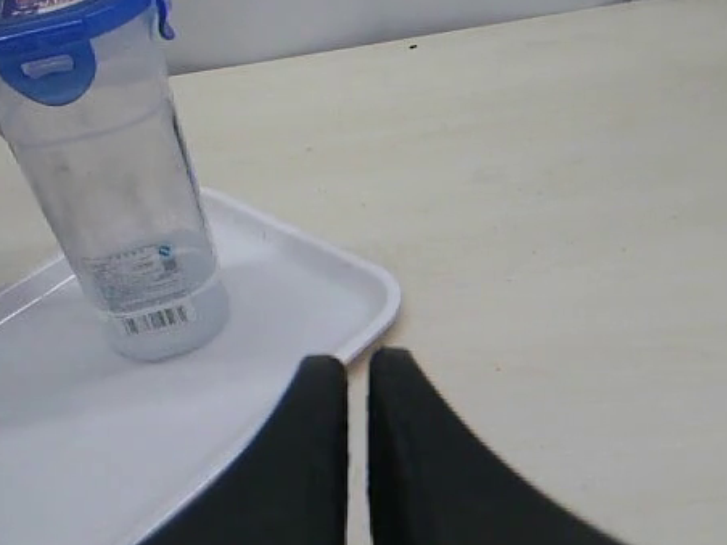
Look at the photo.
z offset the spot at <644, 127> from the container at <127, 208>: 7.8 inches.
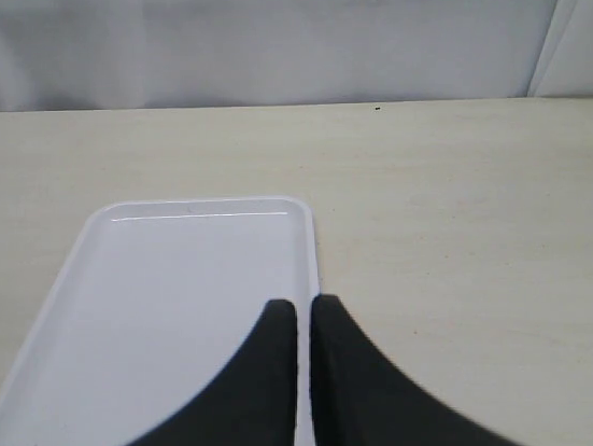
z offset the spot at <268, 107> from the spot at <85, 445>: 14.2 inches.
